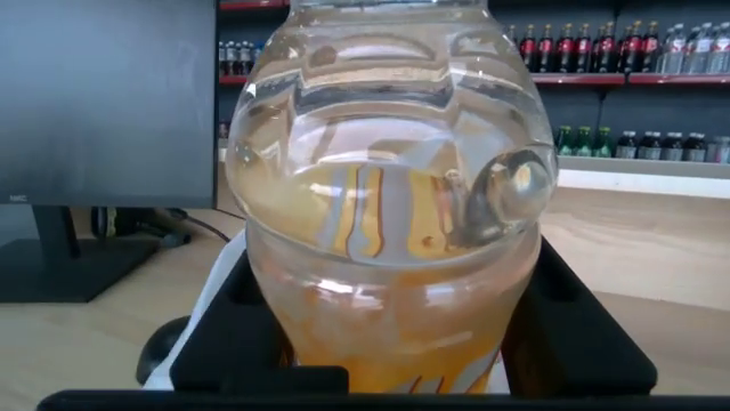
Question: camera distance: pixel 102,203 less than pixel 97,327?
Answer: No

Question: whether pixel 642,332 is farther from the viewer than pixel 27,162
Answer: No

Question: I'm trying to tell which is farther from the camera, pixel 610,30 or pixel 35,384.
Answer: Pixel 610,30

Question: What's the depth to pixel 201,129 (cm)?
Answer: Approx. 51.1 centimetres

Question: Quick check: how far is pixel 610,30 from pixel 642,332 (cm)?
Answer: Approx. 150.9 centimetres

